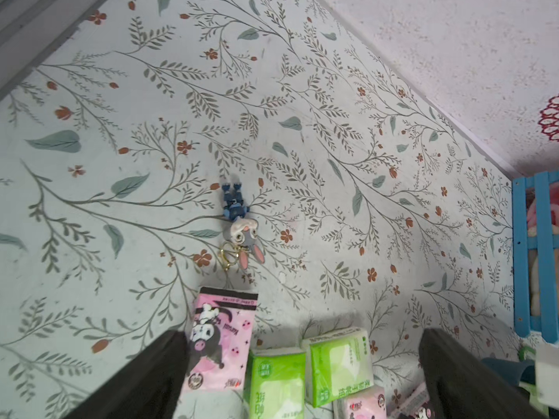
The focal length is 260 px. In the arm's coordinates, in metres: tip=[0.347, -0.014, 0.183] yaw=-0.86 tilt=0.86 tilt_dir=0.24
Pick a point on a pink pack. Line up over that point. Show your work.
Pink pack: at (224, 308)
Where the gripper would land: (228, 302)
Offset right in the picture ≈ -0.003 m
Offset up in the picture ≈ -0.004 m
Picture right, in the arm's axes = (cos(yaw), sin(yaw)) = (cos(-0.86), sin(-0.86)) = (0.652, -0.758)
Picture up, in the arm's axes = (-sin(yaw), cos(yaw)) = (0.758, 0.652)
Move = offset right × picture right + offset up × picture up = -0.003 × (0.652, -0.758) + (-0.004) × (0.758, 0.652) = (-0.005, 0.000) m
Goal = tip + move = (0.347, -0.014) + (-0.005, 0.000) = (0.342, -0.014) m
Length of the move = √((-0.005)² + 0.000²) = 0.005 m
Lined up before the move (within 0.02 m)? 0.005 < 0.02, so yes
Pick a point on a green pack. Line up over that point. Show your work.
Green pack: at (276, 385)
Where the gripper would land: (228, 302)
Offset right in the picture ≈ 0.046 m
Offset up in the picture ≈ -0.067 m
Picture right, in the arm's axes = (cos(yaw), sin(yaw)) = (cos(-0.86), sin(-0.86)) = (0.652, -0.758)
Picture up, in the arm's axes = (-sin(yaw), cos(yaw)) = (0.758, 0.652)
Move = offset right × picture right + offset up × picture up = 0.046 × (0.652, -0.758) + (-0.067) × (0.758, 0.652) = (-0.021, -0.079) m
Goal = tip + move = (0.347, -0.014) + (-0.021, -0.079) = (0.326, -0.093) m
Length of the move = √((-0.021)² + (-0.079)²) = 0.082 m
Lined up before the move (within 0.02 m)? 0.082 ≥ 0.02, so no
